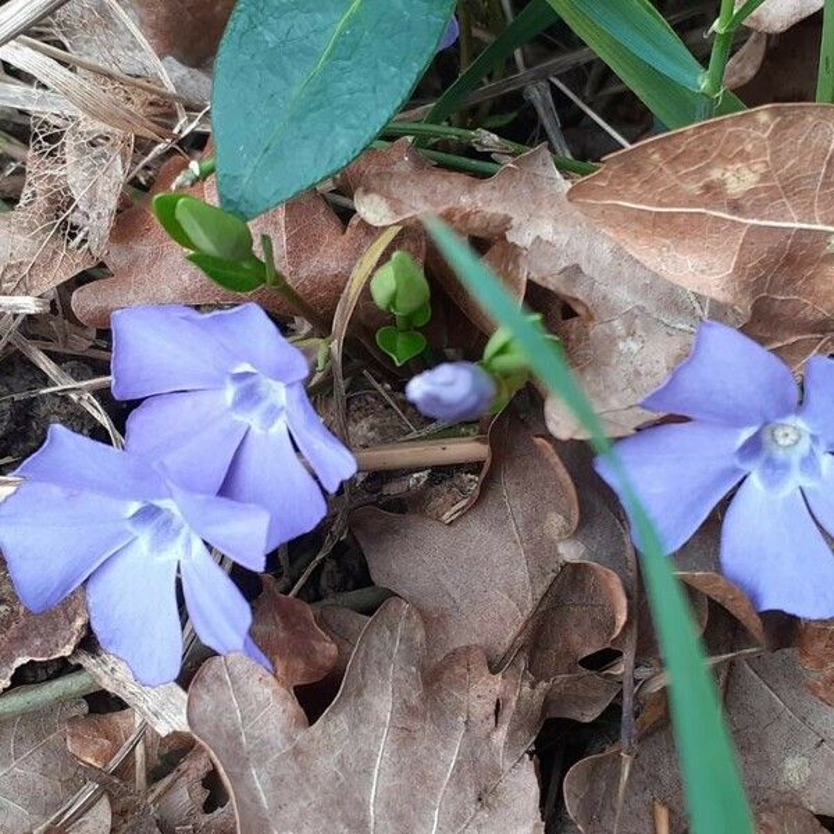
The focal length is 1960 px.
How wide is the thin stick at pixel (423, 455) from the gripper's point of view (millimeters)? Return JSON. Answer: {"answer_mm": 3}
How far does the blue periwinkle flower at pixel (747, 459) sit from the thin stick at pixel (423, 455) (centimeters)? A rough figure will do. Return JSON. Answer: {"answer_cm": 3}
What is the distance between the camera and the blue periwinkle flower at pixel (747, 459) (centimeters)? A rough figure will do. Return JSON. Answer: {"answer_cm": 19}
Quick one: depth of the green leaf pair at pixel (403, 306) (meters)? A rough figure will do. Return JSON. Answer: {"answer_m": 0.19}
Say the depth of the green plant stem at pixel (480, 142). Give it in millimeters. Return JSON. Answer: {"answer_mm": 211}
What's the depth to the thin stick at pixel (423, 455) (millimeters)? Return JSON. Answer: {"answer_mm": 205}
